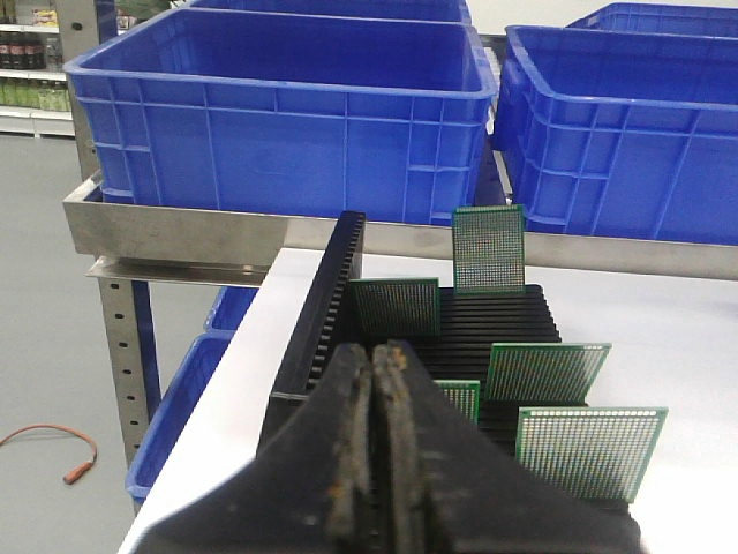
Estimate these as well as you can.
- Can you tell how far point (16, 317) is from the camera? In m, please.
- That's 1.793 m.
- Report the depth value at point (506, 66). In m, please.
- It's roughly 0.739 m from the lens.
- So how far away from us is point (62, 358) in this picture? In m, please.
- Its depth is about 1.619 m.
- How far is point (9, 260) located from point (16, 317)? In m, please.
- Straight line: 0.464 m.
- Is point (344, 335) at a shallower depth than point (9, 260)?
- yes
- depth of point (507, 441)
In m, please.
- The depth is 0.327 m.
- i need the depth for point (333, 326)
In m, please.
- About 0.313 m from the camera.
